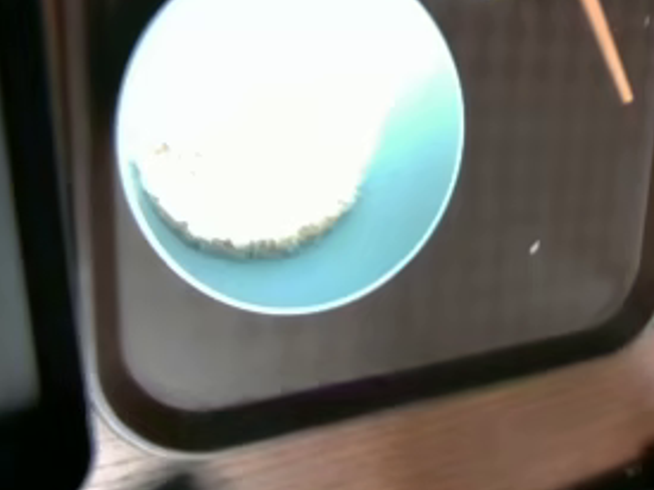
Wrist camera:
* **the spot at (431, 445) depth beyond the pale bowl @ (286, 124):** 79 mm
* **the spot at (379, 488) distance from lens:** 369 mm
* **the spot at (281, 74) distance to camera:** 293 mm
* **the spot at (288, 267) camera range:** 297 mm
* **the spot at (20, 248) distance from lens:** 277 mm
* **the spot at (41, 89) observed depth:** 261 mm
